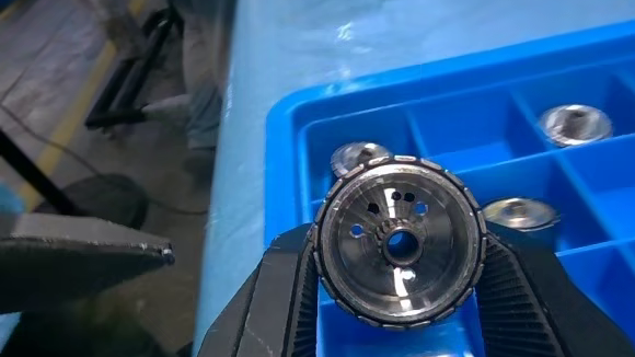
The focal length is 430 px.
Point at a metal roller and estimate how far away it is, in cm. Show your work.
Position in the image: (400, 231)
Opposite edges: (326, 200), (474, 285)
Size in the image = sqrt((474 - 326)^2 + (285 - 200)^2) = 171 px
Real size: about 3.5 cm
Depth = focal length * real size / size in the image = 430 * 3.5 / 171 = 8.8 cm
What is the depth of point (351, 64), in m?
0.355
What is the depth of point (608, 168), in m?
0.193
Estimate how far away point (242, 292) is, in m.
0.072
